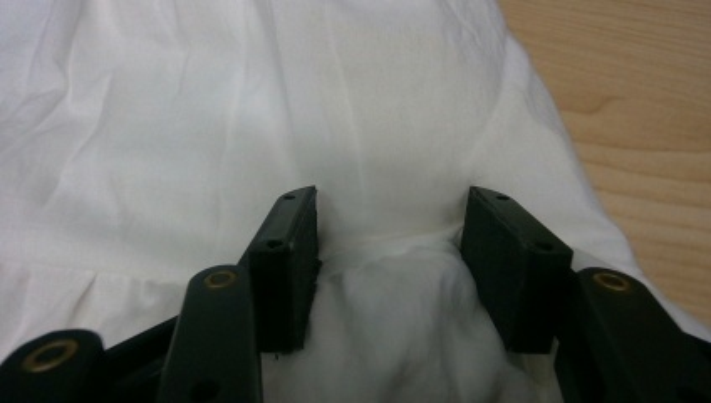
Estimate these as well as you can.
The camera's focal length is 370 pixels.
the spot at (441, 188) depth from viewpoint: 11.9 centimetres
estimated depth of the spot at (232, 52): 16.2 centimetres
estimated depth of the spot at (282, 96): 14.3 centimetres
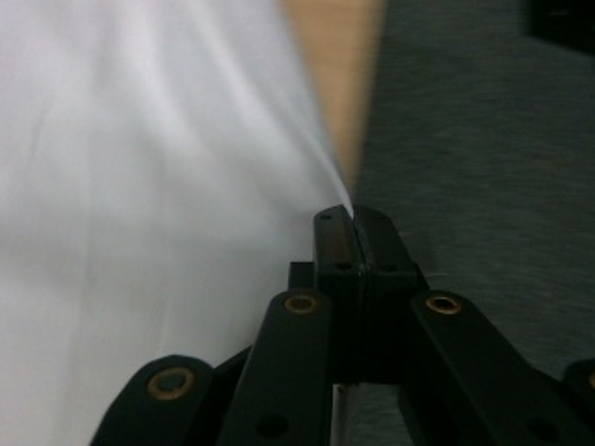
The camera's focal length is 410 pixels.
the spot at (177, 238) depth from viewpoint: 17.3 centimetres
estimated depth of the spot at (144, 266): 17.0 centimetres
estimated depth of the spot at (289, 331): 6.6 centimetres
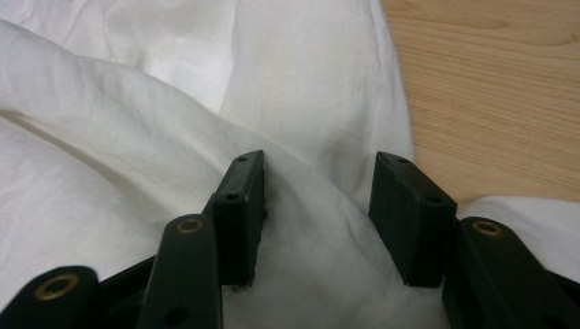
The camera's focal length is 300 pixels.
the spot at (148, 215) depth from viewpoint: 10.5 centimetres
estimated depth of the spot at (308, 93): 12.4 centimetres
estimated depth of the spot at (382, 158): 9.3 centimetres
